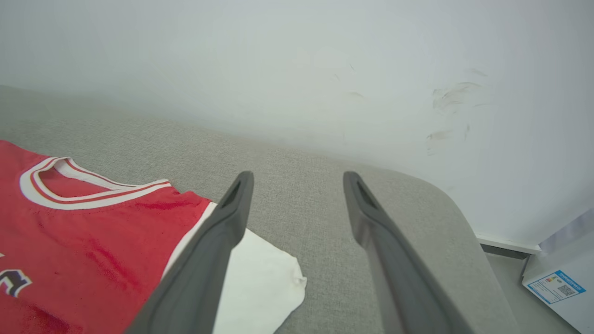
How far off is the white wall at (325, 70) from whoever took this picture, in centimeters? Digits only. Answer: 44.5
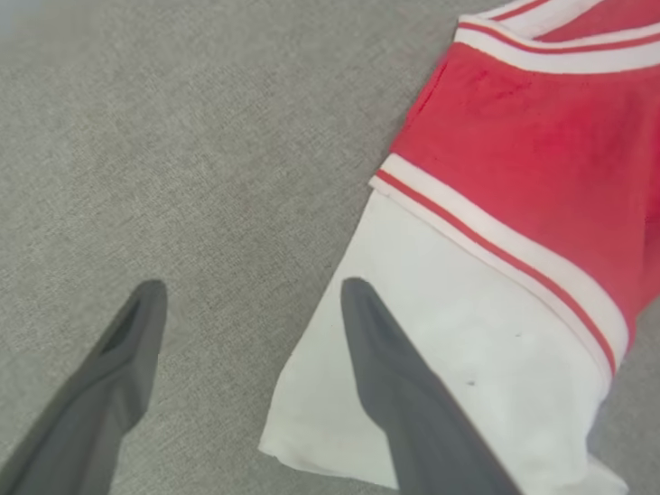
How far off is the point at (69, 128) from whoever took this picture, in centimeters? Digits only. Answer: 21.3
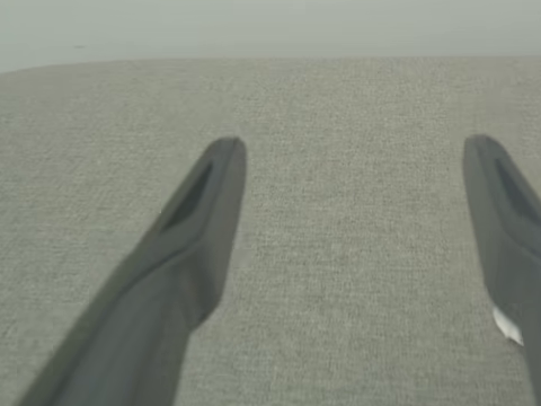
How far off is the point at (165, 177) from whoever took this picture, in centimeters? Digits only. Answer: 29.8
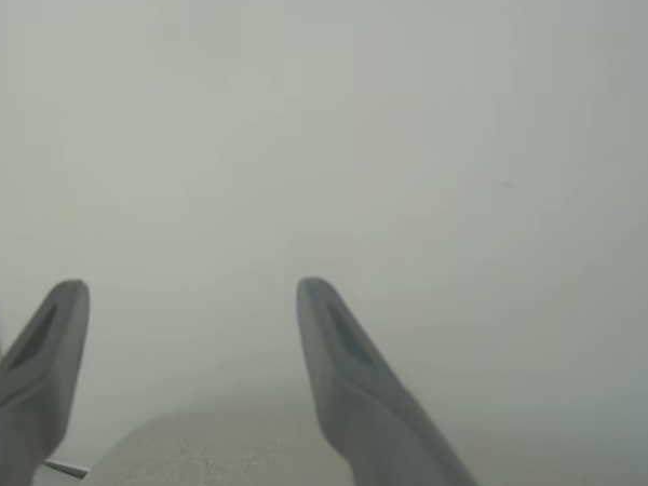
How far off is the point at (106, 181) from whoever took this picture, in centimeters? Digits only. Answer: 56.0
